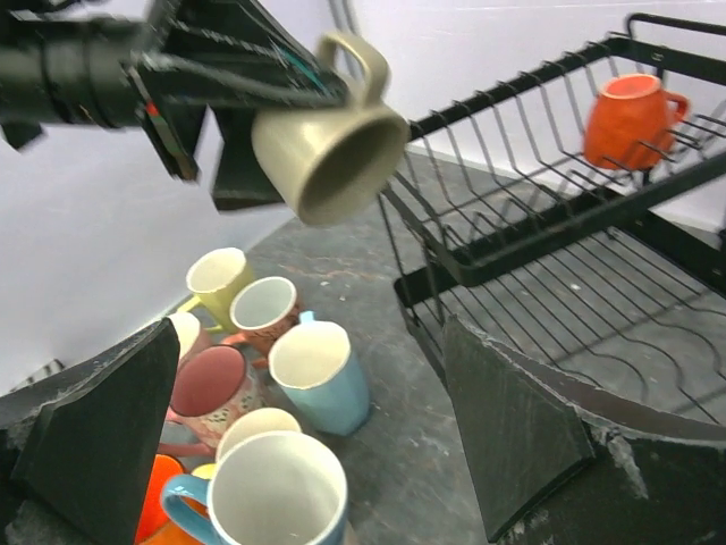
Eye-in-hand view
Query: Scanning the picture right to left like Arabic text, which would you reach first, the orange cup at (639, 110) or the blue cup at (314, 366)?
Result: the orange cup
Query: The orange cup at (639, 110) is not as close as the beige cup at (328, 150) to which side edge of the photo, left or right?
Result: left
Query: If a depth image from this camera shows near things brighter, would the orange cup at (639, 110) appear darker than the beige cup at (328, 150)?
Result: yes
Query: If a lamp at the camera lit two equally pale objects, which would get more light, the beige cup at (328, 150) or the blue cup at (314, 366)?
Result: the beige cup
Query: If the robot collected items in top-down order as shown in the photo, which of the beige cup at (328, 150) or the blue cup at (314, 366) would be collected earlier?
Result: the beige cup
